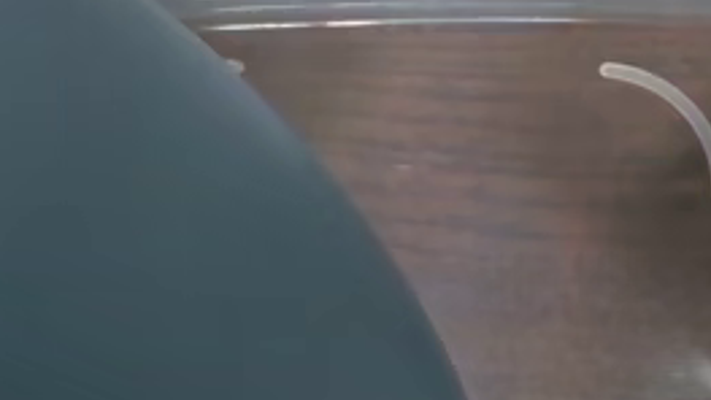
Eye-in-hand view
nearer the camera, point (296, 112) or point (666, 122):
Point (666, 122)
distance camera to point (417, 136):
208 millimeters
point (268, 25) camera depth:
225 millimeters
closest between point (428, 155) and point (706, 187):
Point (706, 187)
